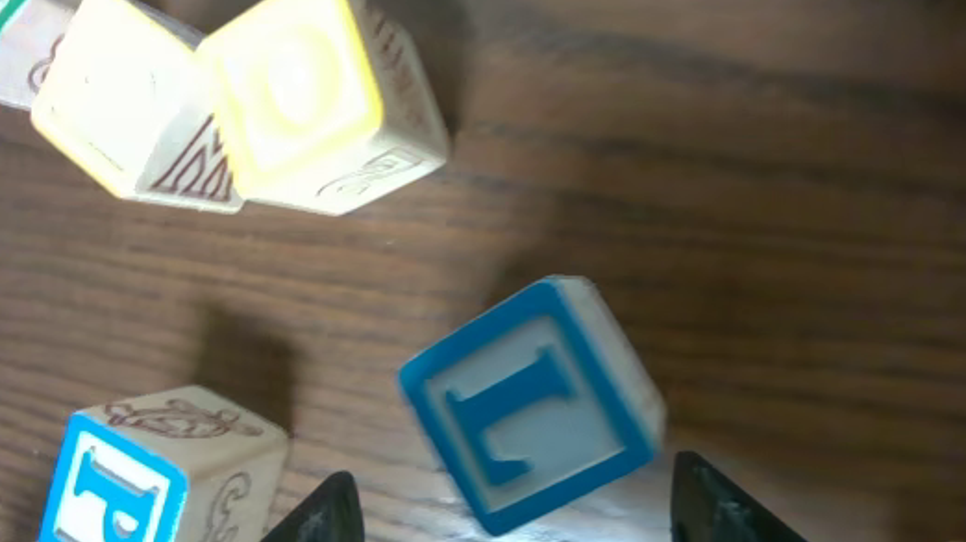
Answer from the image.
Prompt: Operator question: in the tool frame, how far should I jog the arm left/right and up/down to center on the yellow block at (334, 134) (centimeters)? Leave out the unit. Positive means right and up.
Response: [-2.7, 5.5]

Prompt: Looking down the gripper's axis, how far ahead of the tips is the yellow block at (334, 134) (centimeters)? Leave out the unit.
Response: 2.6

